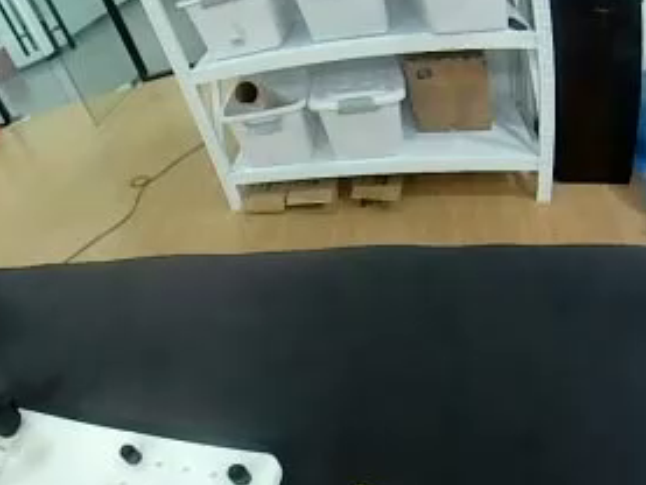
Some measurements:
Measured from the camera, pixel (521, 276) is 365 mm away.
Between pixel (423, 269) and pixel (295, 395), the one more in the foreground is pixel (295, 395).
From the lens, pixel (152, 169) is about 2345 mm away.
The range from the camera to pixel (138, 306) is 415 mm.
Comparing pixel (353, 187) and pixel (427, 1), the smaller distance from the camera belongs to pixel (427, 1).
